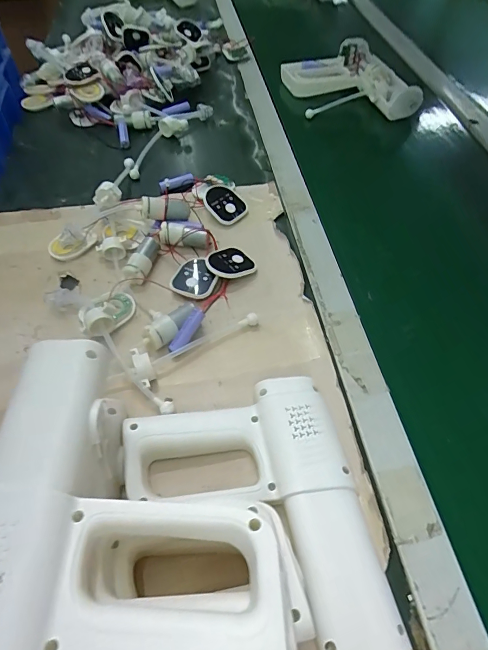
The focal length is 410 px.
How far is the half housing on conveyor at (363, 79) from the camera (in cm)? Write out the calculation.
Edge pixels: (284, 85), (421, 88)
Real size ≈ 24.7 cm
Size in the image = √((421 - 284)² + (88 - 85)²) = 137 px
Distance from the camera = focal length · real size / size in the image = 410 · 24.7 / 137 = 73.9 cm
